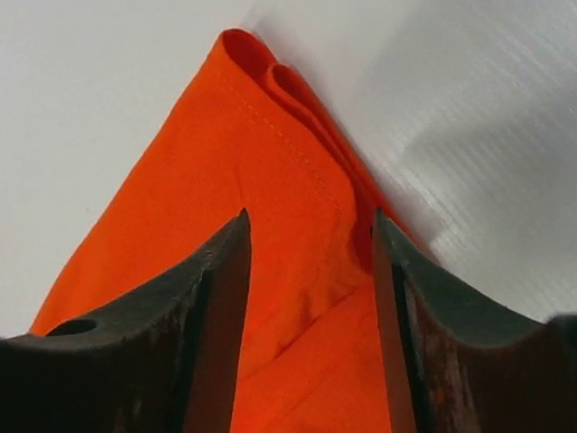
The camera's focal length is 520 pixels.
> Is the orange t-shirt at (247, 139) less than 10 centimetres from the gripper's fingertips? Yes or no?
yes
